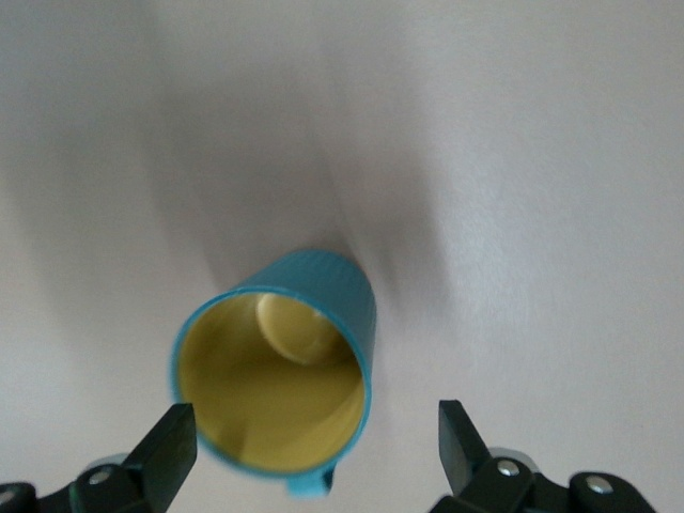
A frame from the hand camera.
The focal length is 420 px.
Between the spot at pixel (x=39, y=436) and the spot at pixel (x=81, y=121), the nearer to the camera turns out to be the spot at pixel (x=81, y=121).
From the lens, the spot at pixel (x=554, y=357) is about 9 inches away.
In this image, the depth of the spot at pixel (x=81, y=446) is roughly 11 inches.
